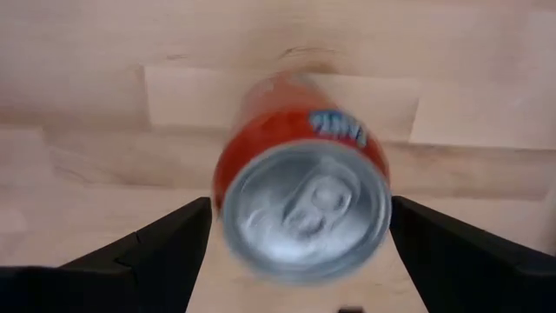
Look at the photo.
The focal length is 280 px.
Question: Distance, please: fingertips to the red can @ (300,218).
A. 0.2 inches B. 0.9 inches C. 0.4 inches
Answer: B

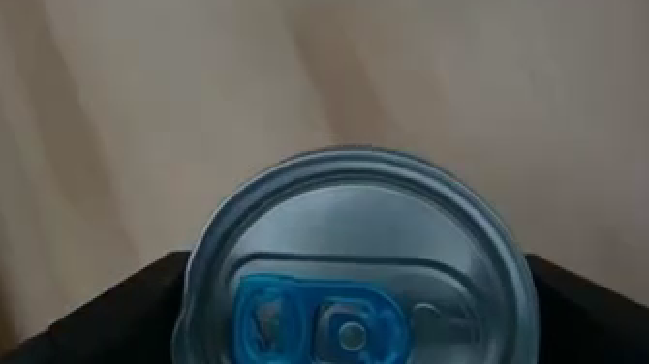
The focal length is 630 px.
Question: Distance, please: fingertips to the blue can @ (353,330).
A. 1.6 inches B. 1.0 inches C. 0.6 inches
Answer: B

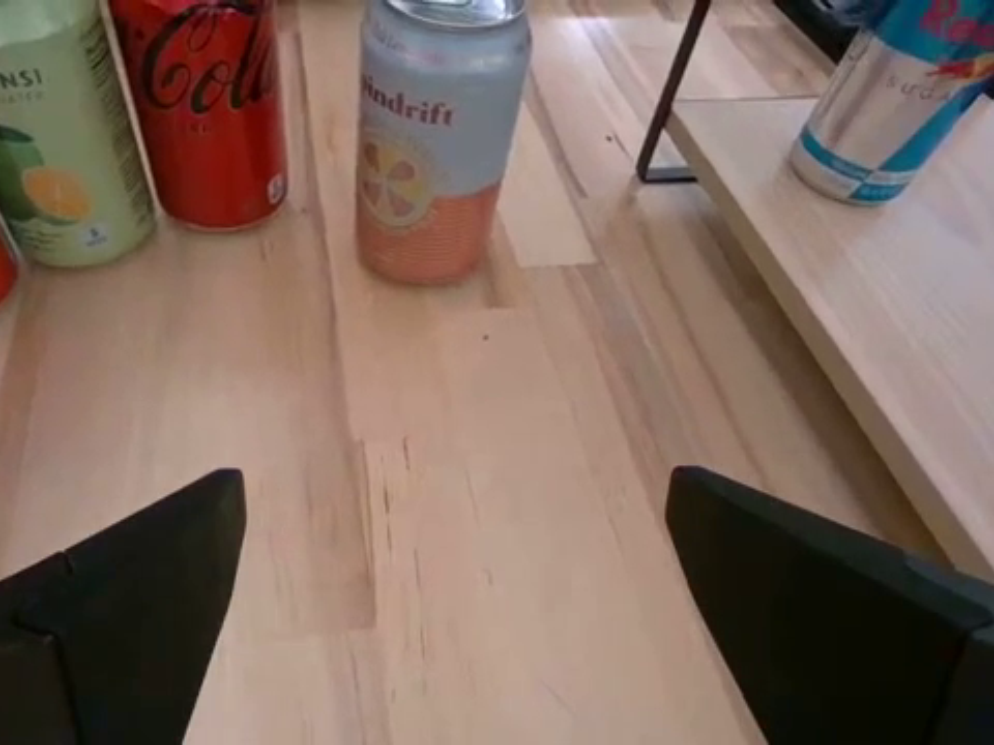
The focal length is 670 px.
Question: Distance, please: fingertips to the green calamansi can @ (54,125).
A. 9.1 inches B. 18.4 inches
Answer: A

